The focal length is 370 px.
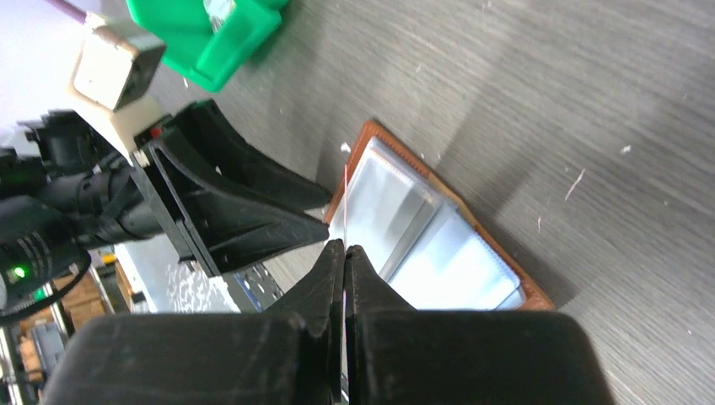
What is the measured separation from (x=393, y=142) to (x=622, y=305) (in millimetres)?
149

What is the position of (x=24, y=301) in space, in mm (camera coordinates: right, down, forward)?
(-185, 53, 203)

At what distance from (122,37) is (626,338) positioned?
29.4cm

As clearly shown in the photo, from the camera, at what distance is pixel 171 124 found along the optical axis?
236 mm

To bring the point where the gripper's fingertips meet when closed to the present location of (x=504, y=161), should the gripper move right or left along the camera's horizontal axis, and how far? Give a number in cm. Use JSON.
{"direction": "right", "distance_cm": 8.2}

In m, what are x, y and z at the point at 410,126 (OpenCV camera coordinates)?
(0.035, -0.050, 0.227)

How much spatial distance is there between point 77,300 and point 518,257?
4.313 metres

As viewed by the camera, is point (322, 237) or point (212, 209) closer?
point (212, 209)

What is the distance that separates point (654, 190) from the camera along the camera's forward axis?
0.149m

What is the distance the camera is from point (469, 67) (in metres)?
0.191

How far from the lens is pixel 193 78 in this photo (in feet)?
1.055

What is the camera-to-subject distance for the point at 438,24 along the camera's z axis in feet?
0.647

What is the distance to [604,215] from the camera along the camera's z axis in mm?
164

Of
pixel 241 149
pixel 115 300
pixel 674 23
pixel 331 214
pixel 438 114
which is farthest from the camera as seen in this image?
pixel 115 300

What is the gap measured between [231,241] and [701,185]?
0.235 m

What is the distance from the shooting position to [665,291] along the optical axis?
6.07 inches

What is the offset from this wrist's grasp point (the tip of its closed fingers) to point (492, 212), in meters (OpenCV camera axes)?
(0.080, -0.015, 0.052)

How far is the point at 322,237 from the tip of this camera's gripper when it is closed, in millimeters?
102

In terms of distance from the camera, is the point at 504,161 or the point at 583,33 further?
the point at 504,161

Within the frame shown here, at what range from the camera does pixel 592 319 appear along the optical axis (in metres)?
0.177

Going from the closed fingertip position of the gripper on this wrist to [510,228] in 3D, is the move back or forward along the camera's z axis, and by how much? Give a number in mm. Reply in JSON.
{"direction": "forward", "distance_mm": 47}

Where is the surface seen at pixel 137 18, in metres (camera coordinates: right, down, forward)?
(-0.176, -0.155, 0.295)

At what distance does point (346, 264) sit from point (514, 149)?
11.8cm

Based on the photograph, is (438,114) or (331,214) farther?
(331,214)

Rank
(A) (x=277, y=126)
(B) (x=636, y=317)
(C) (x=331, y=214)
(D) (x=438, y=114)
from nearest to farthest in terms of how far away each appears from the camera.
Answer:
(B) (x=636, y=317)
(D) (x=438, y=114)
(C) (x=331, y=214)
(A) (x=277, y=126)

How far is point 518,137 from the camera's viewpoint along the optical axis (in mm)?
182

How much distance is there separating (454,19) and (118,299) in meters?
4.187
